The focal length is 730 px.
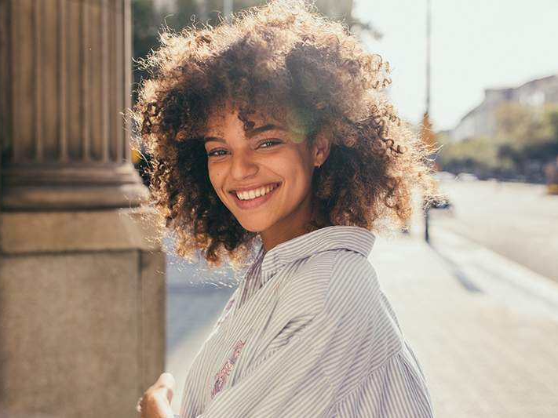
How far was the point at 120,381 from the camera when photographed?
3.78 metres

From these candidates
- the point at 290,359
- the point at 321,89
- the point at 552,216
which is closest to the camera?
the point at 290,359

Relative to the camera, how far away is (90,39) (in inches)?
148

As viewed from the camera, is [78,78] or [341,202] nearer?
[341,202]

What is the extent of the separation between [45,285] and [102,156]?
732 mm

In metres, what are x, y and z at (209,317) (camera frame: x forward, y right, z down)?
(7.82, -0.75, 1.16)

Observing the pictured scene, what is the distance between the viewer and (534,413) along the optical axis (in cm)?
482

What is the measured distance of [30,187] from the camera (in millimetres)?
3643

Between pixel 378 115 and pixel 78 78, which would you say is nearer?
pixel 378 115

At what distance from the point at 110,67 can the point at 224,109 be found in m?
2.31

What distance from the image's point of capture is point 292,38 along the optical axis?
5.48ft

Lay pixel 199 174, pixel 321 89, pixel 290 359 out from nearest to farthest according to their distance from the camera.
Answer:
pixel 290 359 < pixel 321 89 < pixel 199 174

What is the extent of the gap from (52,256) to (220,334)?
7.45 ft

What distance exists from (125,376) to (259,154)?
8.15ft

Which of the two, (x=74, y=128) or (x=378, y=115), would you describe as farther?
(x=74, y=128)

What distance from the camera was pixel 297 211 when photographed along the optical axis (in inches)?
67.7

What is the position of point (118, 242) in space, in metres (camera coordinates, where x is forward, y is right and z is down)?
(3.70, -0.81, 0.17)

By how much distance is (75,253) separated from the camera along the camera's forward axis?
3.65 meters

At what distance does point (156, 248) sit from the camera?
3.70m

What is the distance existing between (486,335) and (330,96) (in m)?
5.89

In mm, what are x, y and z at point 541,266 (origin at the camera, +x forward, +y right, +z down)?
(12654, 4559, 996)

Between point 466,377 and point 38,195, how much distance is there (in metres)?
3.58

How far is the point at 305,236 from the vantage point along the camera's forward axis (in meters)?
1.46
